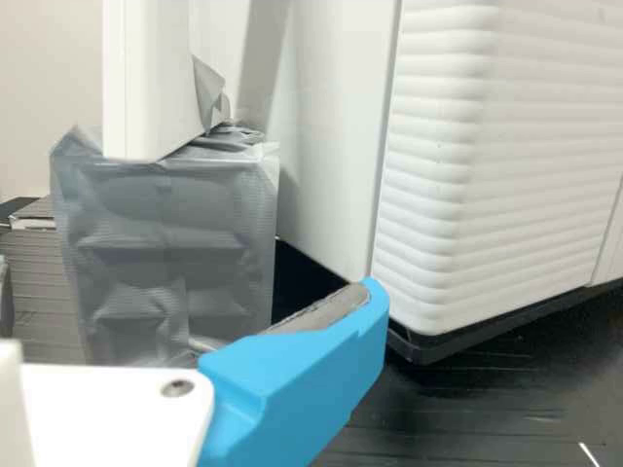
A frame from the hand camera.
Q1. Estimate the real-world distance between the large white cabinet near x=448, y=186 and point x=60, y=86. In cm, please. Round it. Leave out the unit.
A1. 86

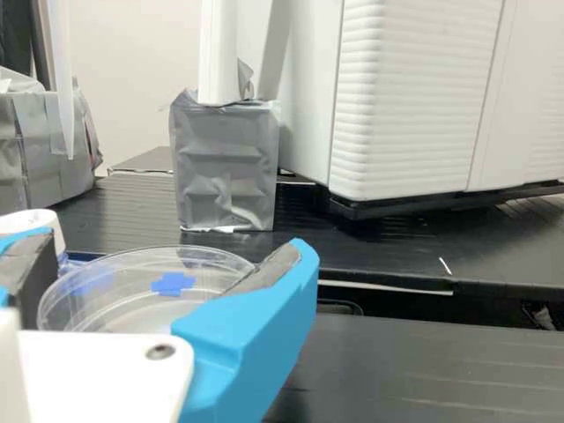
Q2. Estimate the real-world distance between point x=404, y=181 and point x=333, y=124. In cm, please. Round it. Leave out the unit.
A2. 8

